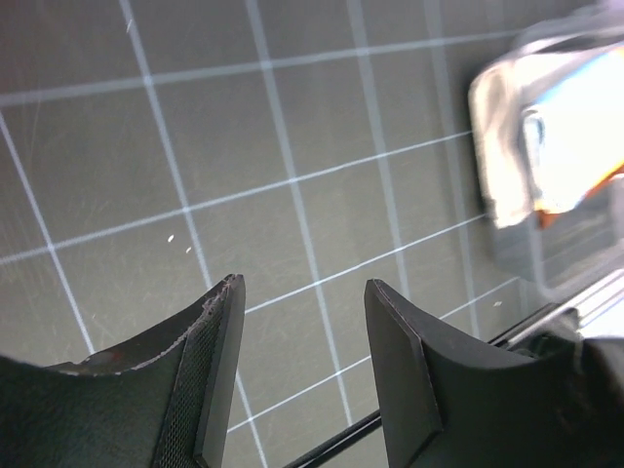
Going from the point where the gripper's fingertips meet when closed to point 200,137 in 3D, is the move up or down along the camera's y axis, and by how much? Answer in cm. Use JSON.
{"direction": "up", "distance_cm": 10.3}

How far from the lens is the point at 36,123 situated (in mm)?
278

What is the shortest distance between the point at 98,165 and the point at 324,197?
20.3 cm

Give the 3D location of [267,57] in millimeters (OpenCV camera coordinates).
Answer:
(-42, -165, 351)

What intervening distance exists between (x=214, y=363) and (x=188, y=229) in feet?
0.825

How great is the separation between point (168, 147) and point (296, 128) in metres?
0.121

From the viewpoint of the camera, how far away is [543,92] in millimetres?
421

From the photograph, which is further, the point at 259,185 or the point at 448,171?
the point at 448,171

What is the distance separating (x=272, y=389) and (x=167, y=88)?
299 mm

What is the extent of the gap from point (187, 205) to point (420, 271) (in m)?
0.281

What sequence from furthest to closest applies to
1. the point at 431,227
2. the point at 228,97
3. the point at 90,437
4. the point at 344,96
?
the point at 431,227
the point at 344,96
the point at 228,97
the point at 90,437

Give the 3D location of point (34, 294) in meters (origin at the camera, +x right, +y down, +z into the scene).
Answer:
(-0.212, 0.045, 0.288)

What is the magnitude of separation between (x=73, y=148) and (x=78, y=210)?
0.154 feet

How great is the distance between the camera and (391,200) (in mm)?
432

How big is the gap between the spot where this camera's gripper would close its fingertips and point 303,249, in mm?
239

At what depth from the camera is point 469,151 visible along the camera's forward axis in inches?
18.86

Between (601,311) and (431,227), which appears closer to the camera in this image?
(431,227)

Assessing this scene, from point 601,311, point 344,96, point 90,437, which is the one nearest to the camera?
point 90,437

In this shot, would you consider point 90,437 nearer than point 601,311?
Yes

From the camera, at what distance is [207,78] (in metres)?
0.329

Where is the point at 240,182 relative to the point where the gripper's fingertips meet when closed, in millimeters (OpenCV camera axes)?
(-63, -67, 202)

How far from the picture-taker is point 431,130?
1.469ft

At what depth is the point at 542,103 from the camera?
0.407 metres

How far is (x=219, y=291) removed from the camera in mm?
122

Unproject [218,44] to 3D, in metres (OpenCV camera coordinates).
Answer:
(-0.082, -0.167, 0.331)

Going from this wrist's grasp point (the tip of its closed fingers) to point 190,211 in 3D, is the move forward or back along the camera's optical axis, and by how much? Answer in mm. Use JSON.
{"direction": "forward", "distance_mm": 185}

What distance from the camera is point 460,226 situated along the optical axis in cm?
48.6
